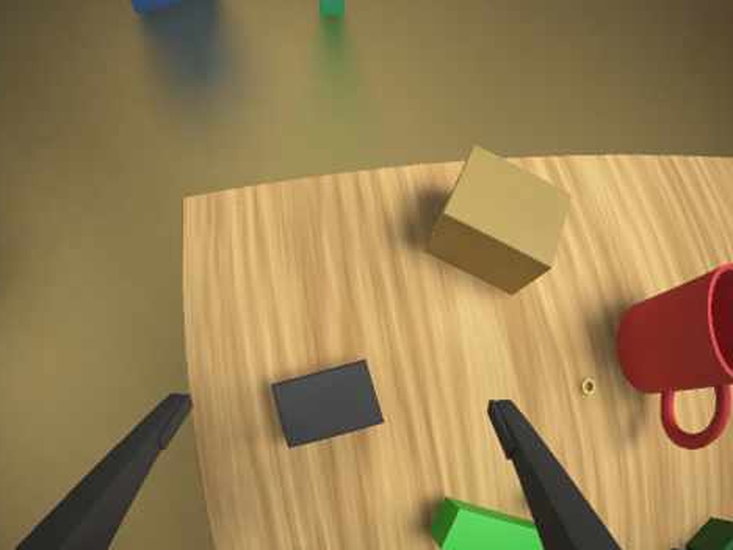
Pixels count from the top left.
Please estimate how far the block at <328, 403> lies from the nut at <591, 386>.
Approximately 16.5 cm.
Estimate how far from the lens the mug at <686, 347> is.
Approximately 17.0 cm.
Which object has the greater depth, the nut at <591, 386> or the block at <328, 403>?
The nut.
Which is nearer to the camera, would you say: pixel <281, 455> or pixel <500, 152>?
Pixel <281, 455>.
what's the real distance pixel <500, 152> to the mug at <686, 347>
Approximately 125.5 cm.
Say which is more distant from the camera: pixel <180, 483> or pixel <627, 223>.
Pixel <180, 483>.
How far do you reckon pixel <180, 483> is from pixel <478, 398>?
Approximately 105.2 cm.
